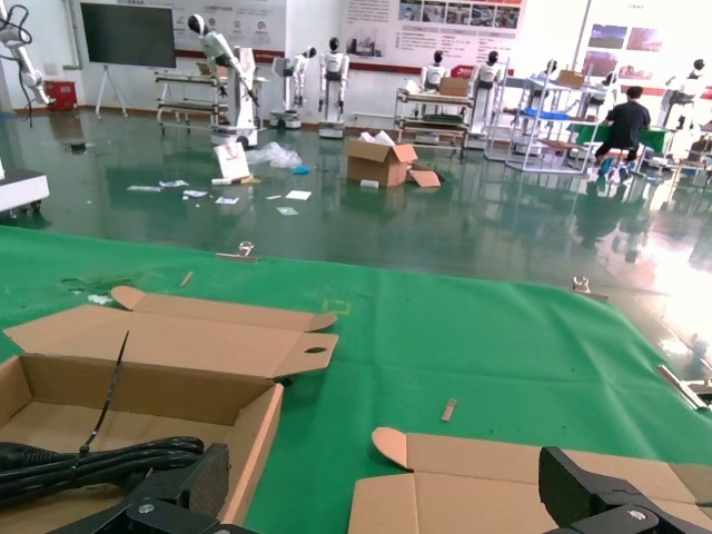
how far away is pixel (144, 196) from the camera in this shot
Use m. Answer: About 3.479 meters.
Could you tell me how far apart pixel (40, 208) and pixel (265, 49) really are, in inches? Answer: About 151.4 inches.
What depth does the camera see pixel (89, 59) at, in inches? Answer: About 224.6 inches.
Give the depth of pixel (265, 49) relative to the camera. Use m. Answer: About 5.789 meters.
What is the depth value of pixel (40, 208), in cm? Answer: About 305.8 centimeters.
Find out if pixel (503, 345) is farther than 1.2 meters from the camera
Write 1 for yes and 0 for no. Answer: 0
